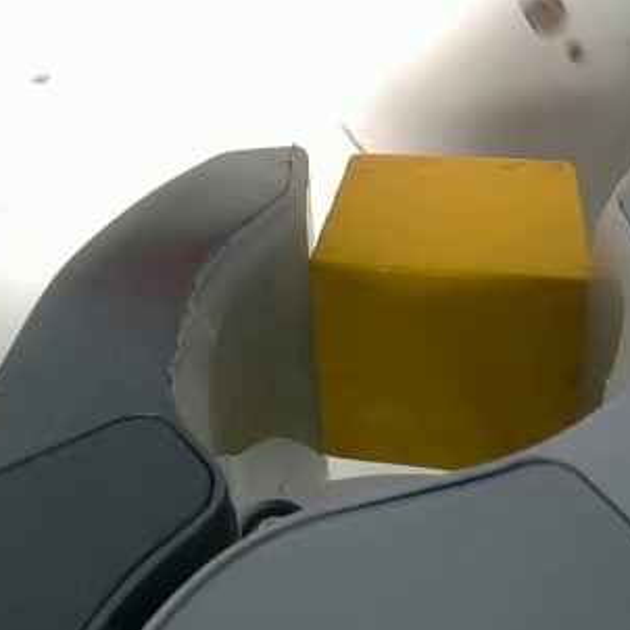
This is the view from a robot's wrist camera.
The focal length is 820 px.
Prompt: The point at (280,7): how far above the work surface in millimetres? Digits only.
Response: 0

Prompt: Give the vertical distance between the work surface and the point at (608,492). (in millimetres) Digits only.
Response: 179

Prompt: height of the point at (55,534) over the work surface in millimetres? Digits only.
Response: 181

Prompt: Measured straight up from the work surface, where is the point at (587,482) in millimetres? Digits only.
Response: 178

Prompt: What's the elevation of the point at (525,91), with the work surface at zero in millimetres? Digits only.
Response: 0

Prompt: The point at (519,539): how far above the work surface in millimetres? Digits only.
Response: 183

